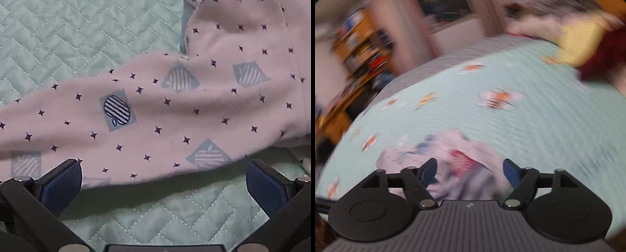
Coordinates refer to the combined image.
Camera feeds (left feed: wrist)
Depth to the small white baby garment @ (x=242, y=90), please.

8 inches

Work out which of the surface at (x=104, y=117) and the mint bee-print quilt @ (x=79, y=5) is closer to the camera.

the surface at (x=104, y=117)

How far do you reckon the surface at (x=74, y=168) is from the mint bee-print quilt @ (x=79, y=5)?

8 inches

quick q: the surface at (x=214, y=73) under 4 inches from the cam?

nope

How far into the scene is the surface at (x=74, y=168), counting from the camera?

5 inches

dist the small white baby garment @ (x=242, y=90) to the surface at (x=104, y=117)?

4 inches

What's the depth to the surface at (x=257, y=152)?

9 inches

Let me know the depth of the surface at (x=254, y=140).

8 inches

